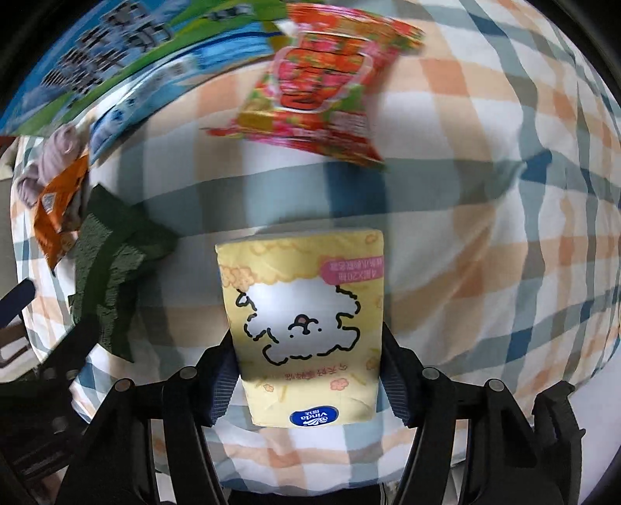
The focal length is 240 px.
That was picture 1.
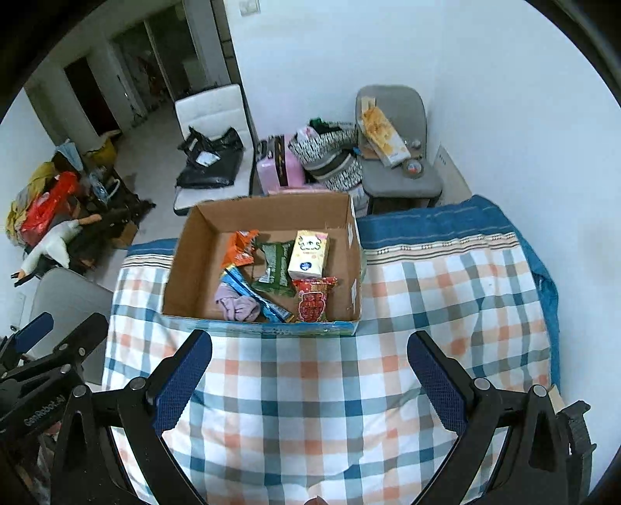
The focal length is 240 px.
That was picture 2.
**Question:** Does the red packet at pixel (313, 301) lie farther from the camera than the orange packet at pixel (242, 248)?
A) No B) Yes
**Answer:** A)

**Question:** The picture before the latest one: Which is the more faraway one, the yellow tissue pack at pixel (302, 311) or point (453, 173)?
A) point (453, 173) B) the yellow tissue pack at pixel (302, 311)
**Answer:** A)

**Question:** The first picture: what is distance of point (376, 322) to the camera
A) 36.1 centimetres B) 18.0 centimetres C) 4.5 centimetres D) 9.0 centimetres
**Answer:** D)

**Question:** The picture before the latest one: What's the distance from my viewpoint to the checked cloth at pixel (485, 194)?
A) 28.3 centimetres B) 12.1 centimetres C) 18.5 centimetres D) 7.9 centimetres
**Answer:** B)

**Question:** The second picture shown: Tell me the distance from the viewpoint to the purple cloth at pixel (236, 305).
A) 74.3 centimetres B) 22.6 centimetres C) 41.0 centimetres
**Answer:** C)

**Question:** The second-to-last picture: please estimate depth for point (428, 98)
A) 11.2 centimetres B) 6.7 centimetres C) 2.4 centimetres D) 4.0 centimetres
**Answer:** A)

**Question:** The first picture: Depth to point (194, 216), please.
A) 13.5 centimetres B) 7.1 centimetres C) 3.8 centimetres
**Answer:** A)

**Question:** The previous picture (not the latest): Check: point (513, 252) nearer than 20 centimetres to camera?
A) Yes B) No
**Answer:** A)

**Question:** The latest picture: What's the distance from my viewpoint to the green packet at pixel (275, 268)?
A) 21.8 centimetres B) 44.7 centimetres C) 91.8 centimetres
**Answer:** B)

